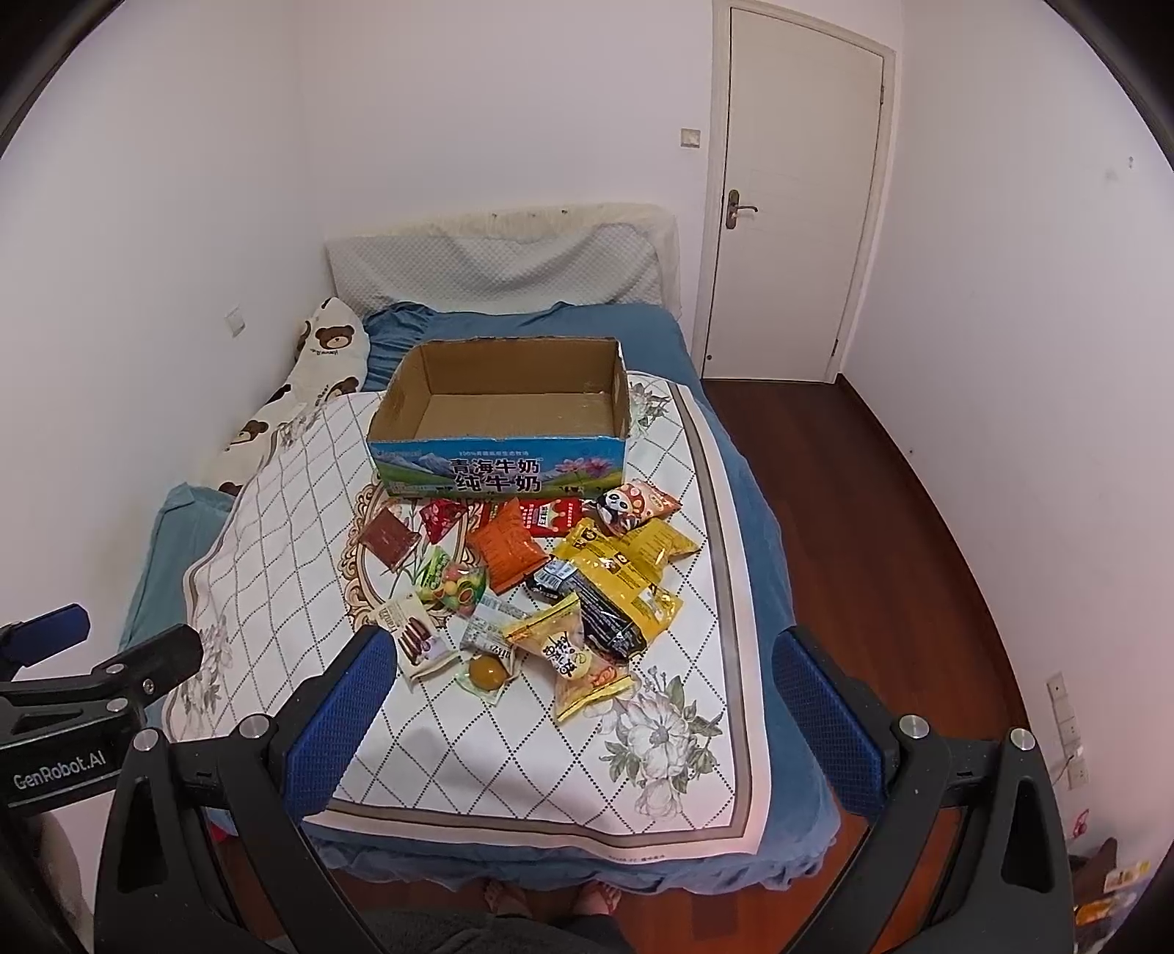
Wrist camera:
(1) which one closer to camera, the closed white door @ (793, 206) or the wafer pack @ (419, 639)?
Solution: the wafer pack
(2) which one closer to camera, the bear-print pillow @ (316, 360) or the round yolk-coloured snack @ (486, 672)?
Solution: the round yolk-coloured snack
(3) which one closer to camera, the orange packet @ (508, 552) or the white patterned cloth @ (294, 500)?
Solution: the orange packet
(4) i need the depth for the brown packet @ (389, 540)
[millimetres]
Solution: 576 millimetres
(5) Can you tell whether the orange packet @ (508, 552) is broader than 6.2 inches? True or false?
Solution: false
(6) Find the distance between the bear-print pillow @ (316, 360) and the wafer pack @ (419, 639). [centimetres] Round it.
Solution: 143 centimetres
